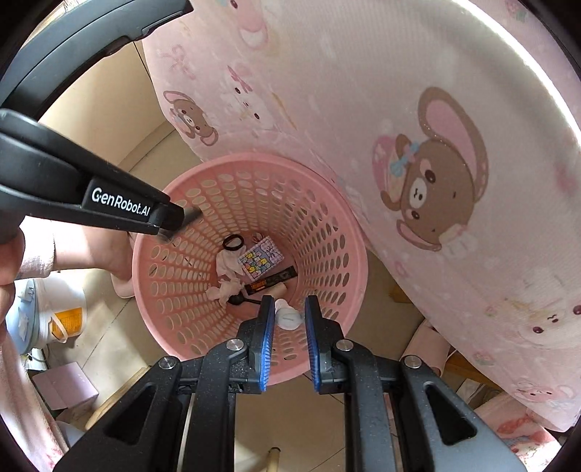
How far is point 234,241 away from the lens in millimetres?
412

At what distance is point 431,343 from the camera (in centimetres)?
36.3

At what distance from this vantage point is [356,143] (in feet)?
0.322

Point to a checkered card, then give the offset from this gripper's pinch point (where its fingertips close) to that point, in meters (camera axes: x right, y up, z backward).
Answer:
[260,259], offset (-0.055, 0.011, -0.272)

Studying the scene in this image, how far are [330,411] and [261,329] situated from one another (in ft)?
1.451

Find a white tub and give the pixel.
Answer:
(47, 312)

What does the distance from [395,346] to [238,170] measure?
45.6cm

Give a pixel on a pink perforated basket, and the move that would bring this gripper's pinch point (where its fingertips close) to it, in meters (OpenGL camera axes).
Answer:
(327, 232), offset (0.045, 0.051, -0.147)

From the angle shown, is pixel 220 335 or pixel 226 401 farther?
pixel 220 335

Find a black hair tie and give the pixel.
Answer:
(232, 242)

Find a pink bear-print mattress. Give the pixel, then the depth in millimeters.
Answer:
(399, 109), 59 millimeters

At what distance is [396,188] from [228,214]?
0.279m

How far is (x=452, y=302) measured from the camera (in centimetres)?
12.1

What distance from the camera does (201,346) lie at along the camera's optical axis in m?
0.225

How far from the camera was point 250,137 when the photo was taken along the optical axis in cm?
22.8

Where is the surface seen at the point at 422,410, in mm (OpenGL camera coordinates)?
(38, -48, -42)

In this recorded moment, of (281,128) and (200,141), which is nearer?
(281,128)

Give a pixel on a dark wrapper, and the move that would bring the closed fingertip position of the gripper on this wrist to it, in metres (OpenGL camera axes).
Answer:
(271,281), offset (-0.037, -0.032, -0.281)

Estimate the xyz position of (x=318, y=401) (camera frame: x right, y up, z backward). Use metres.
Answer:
(0.059, -0.328, -0.382)

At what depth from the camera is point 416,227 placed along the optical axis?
4.23 inches

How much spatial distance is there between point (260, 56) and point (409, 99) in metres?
0.089

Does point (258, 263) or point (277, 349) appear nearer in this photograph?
point (277, 349)

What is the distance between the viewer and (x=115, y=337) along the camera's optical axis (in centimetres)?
36.6
